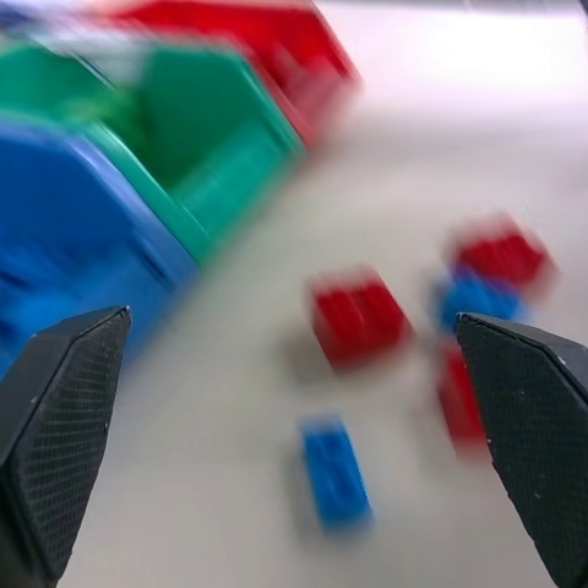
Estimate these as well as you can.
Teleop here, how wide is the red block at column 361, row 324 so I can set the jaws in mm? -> The true width of the red block at column 361, row 324 is 36 mm.
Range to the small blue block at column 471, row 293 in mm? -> Measured from the camera, the small blue block at column 471, row 293 is 207 mm away.
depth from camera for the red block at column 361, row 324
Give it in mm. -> From where the picture was taken, the red block at column 361, row 324 is about 199 mm away.
